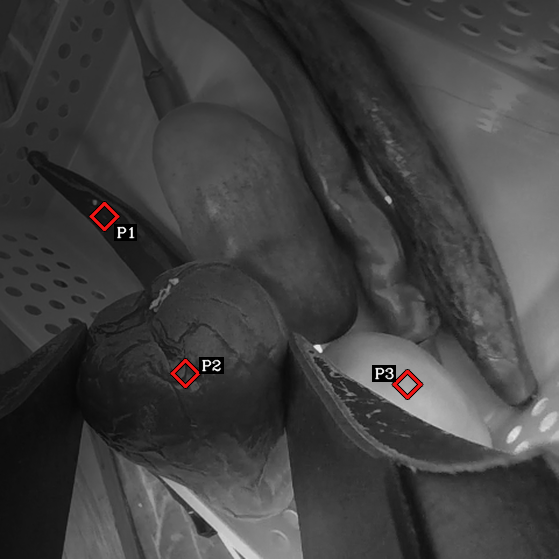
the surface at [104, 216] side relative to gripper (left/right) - Left
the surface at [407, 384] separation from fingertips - 8cm
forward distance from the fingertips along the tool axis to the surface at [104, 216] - 11cm
